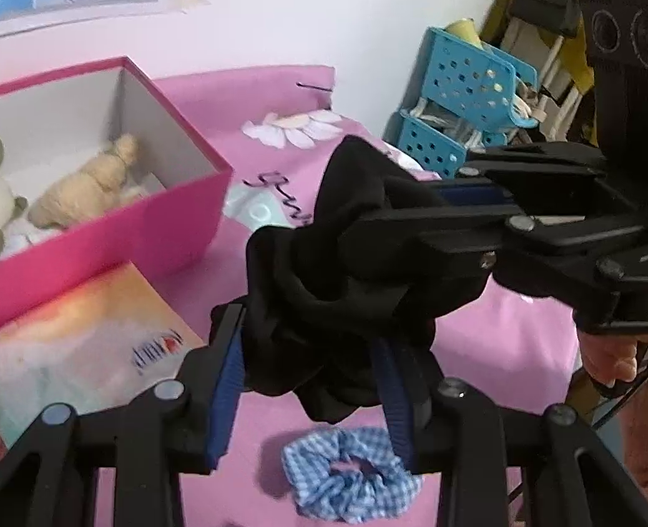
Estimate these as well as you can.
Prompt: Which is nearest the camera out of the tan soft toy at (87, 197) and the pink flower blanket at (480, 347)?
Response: The tan soft toy is closest.

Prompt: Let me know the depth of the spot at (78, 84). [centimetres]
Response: I'd estimate 25.1 cm.

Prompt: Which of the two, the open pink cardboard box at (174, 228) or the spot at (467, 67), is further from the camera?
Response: The farther one is the spot at (467, 67).

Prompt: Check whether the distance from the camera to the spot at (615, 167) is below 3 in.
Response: no

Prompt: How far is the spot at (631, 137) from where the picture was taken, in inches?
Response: The camera is 4.4 in from the spot at (631, 137).

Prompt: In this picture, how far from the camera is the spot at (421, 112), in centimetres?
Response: Maybe 82.2 cm.

